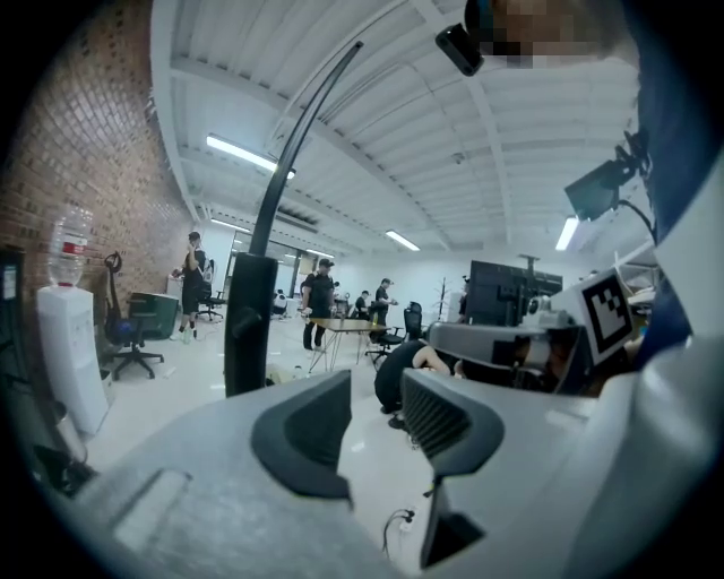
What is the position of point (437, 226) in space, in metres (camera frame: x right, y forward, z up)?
(1.318, 2.926, 1.139)

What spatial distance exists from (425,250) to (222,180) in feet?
14.25

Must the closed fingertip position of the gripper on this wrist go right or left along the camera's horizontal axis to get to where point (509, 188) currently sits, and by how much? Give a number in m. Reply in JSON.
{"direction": "right", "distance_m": 1.615}

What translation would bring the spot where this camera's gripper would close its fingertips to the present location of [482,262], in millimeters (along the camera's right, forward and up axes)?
(1098, 1318, 291)

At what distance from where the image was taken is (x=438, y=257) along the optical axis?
3.57 metres

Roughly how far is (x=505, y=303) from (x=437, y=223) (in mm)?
2039

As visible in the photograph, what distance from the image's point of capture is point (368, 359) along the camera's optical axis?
2444 millimetres

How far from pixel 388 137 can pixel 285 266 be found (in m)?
3.56

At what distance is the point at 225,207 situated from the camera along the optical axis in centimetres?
288.8

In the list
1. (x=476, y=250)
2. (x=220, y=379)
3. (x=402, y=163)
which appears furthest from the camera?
(x=476, y=250)

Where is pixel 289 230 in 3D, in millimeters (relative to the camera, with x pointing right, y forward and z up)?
(-1860, 3767, 1393)

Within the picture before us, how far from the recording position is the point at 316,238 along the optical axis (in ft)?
13.21

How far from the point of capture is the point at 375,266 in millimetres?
4430

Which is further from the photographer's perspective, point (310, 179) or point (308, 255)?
point (308, 255)

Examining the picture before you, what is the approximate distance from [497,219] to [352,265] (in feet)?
12.20

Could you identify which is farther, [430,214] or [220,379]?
[430,214]

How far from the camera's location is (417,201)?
235.3 centimetres

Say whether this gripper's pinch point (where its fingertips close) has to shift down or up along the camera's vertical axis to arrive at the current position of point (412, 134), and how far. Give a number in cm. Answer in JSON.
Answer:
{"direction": "up", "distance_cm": 150.7}

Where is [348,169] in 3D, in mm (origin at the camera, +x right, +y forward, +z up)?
(-221, 1900, 1516)

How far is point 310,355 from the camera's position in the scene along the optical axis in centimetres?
229.6

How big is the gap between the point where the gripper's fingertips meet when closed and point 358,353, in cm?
258.8

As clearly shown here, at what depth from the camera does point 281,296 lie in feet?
12.67

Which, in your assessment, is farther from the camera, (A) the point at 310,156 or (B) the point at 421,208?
(B) the point at 421,208

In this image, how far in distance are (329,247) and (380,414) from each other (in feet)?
12.53

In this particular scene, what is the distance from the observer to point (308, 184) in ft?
7.65

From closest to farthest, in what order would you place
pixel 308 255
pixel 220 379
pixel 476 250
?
pixel 220 379
pixel 476 250
pixel 308 255

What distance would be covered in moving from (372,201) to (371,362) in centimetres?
250.3
